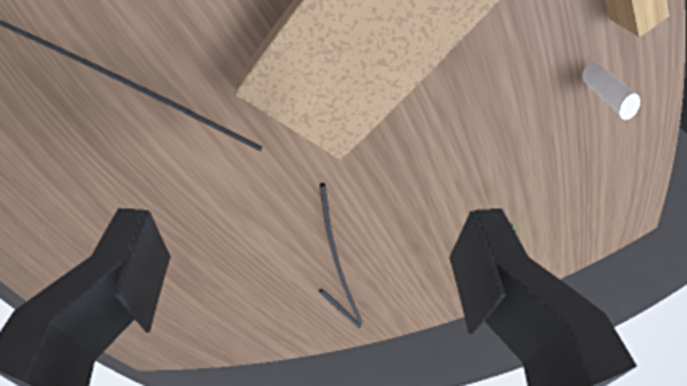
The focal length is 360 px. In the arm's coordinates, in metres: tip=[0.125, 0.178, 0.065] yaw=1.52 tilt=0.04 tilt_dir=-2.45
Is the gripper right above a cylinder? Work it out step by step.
Cylinder: at (612, 89)
Where the gripper would land: (316, 65)
Gap right in the picture ≈ 0.238 m
Gap up in the picture ≈ -0.005 m
Picture right, in the arm's axes = (cos(yaw), sin(yaw)) = (cos(1.52), sin(1.52)) = (0.051, 0.999)
Picture up, in the arm's axes = (-sin(yaw), cos(yaw)) = (-0.999, 0.051)
Move = gap right × picture right + gap up × picture up = 0.238 × (0.051, 0.999) + (-0.005) × (-0.999, 0.051) = (0.017, 0.238) m
Goal = tip + move = (0.125, 0.178) + (0.017, 0.238) = (0.142, 0.416) m
Distance to move = √(0.017² + 0.238²) = 0.239 m
Lined up (within 0.02 m)? 0.239 ≥ 0.02, so no
